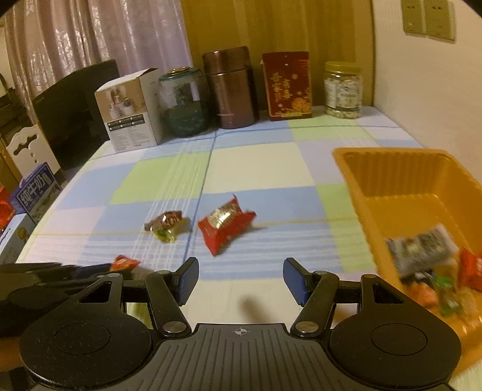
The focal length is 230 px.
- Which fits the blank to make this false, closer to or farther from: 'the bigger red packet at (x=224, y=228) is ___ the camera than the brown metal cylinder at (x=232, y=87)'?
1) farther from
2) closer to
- 1
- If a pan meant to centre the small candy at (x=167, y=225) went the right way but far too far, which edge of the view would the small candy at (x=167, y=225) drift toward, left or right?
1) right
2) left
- 1
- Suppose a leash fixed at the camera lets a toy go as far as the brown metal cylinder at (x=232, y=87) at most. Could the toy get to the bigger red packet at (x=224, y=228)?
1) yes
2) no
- 1
